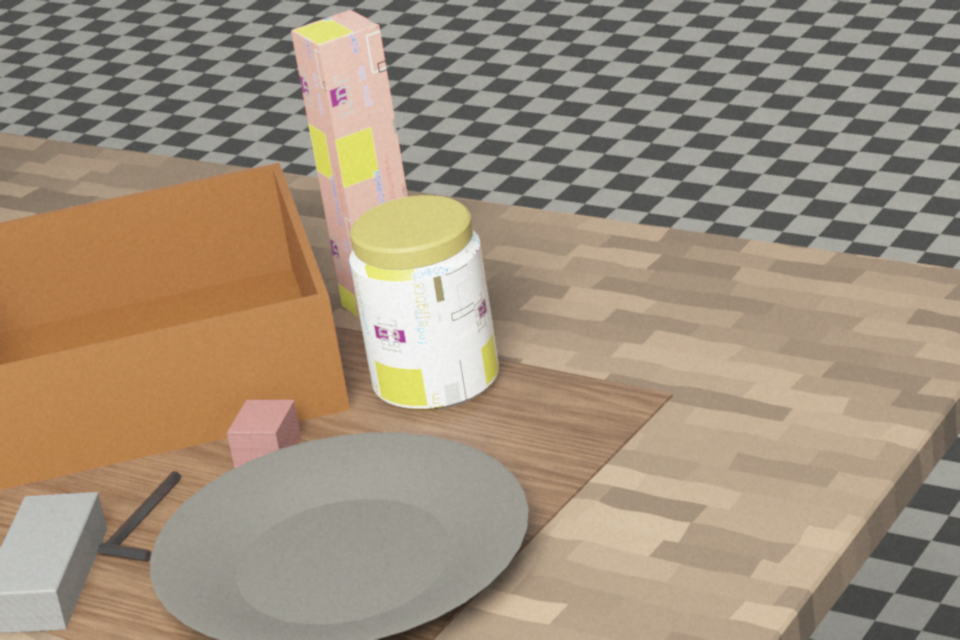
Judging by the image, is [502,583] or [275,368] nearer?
[502,583]

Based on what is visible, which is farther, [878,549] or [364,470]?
[878,549]

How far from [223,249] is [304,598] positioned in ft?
1.334

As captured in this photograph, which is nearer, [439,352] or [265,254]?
[439,352]

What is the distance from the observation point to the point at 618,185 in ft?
10.938

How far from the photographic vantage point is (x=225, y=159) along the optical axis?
3586 millimetres

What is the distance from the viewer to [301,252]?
1.588 metres

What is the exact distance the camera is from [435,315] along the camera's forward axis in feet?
4.924

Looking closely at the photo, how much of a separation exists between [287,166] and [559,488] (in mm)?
2142

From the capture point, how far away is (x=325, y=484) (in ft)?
4.800

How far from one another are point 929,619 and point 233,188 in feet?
3.294

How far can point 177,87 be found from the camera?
12.636 ft

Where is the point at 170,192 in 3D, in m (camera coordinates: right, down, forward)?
(-0.211, -0.087, 1.686)

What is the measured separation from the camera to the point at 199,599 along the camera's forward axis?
4.484 feet

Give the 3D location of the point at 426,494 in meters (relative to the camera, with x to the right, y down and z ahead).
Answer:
(-0.031, 0.102, 1.441)

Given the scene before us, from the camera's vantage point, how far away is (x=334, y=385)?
1.544m

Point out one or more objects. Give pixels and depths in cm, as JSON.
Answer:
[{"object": "block", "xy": [48, 560], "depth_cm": 139.7}, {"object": "hex key", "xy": [134, 520], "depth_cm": 146.3}]

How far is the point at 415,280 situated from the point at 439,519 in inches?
6.08
